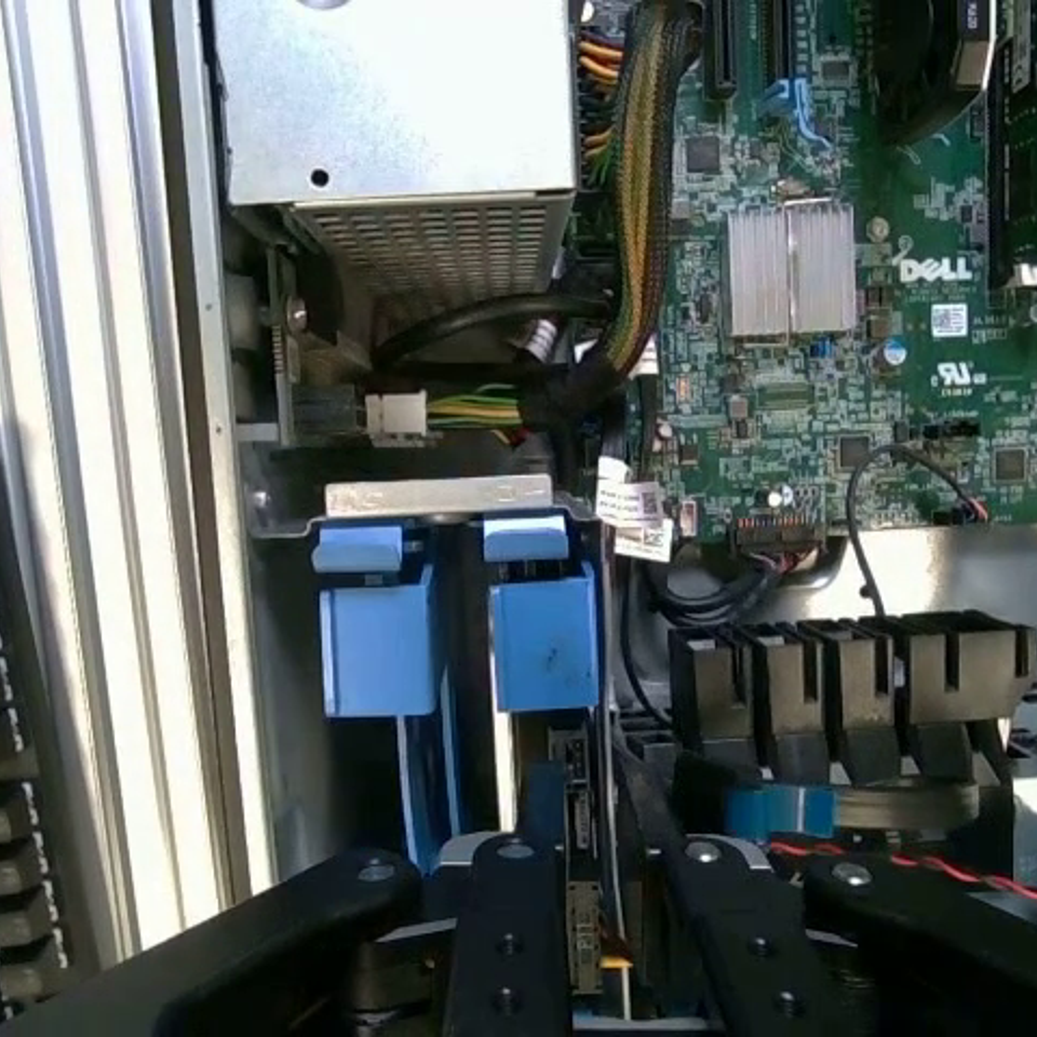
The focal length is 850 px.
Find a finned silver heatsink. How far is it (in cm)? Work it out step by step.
Pixel: (791, 253)
Endpoints: (789, 205), (794, 332)
Span in the image = sqrt((794 - 789)^2 + (332 - 205)^2) = 127 px
Real span ≈ 4.4 cm
Distance = focal length * real span / span in the image = 850 * 4.4 / 127 = 29.4 cm
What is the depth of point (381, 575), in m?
0.17
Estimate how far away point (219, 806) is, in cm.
34.4
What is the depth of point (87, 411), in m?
0.32
